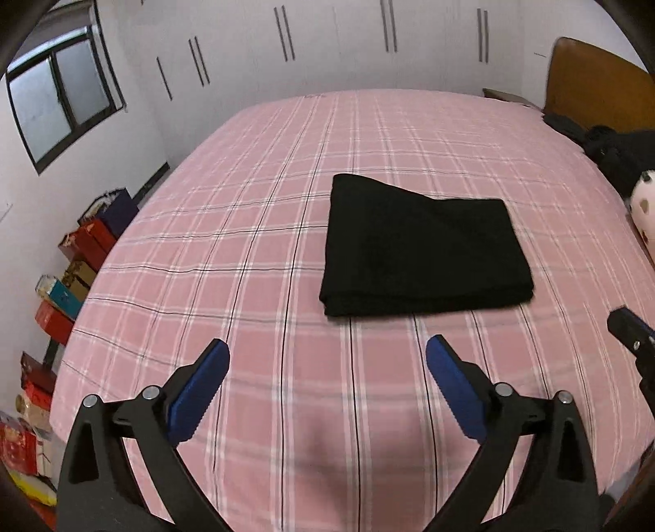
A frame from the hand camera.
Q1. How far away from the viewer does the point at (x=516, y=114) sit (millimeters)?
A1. approximately 722 millimeters

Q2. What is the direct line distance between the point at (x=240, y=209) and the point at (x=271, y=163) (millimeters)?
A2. approximately 175 millimeters

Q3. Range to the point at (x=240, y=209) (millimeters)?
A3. approximately 453 millimeters

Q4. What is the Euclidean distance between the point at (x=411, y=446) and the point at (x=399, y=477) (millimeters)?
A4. approximately 34 millimeters

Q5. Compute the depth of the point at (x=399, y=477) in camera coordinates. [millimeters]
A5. approximately 165 millimeters

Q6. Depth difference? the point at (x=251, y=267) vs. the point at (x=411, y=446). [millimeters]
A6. approximately 171 millimeters

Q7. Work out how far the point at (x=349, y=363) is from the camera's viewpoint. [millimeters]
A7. approximately 249 millimeters

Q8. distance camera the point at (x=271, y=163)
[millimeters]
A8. approximately 557 millimeters

